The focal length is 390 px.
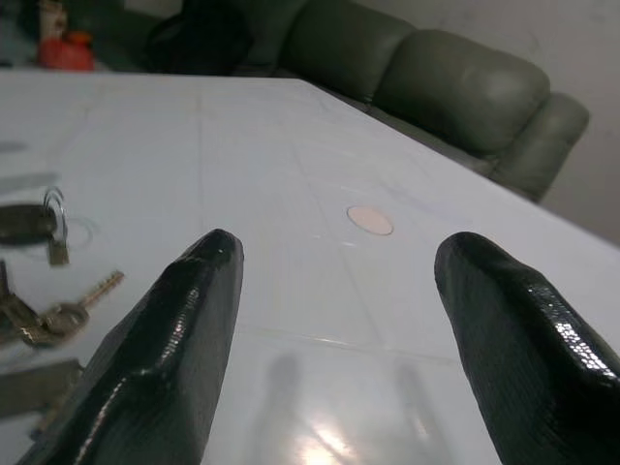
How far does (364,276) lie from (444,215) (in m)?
0.21

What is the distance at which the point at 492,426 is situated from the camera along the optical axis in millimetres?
75

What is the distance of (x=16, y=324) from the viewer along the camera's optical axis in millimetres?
184

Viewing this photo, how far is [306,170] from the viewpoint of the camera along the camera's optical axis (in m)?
0.46

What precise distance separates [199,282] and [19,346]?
0.16 m

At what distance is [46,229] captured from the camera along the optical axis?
0.757 feet

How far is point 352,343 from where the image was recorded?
250mm

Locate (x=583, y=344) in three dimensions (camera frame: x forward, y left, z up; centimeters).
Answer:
(6.0, -4.2, -1.8)

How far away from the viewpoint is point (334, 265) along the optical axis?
31.4 centimetres

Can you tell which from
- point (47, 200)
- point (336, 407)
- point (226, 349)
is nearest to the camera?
point (226, 349)

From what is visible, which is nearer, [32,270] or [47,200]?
[32,270]

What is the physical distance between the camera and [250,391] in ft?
0.65

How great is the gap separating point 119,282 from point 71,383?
65mm

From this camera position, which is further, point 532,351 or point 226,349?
point 226,349

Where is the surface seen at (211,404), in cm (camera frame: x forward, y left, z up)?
(7.4, 1.8, -3.4)

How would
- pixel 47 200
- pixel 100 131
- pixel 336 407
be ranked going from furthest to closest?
1. pixel 100 131
2. pixel 47 200
3. pixel 336 407

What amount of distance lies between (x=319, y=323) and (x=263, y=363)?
0.174ft

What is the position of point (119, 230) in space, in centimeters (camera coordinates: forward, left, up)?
(26.2, 12.5, -0.2)

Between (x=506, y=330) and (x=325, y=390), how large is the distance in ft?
0.53

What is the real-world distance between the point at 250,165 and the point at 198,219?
5.12 inches

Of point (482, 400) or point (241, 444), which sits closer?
point (482, 400)

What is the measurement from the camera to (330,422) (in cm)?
19.8

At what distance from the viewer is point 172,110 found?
18.66 inches
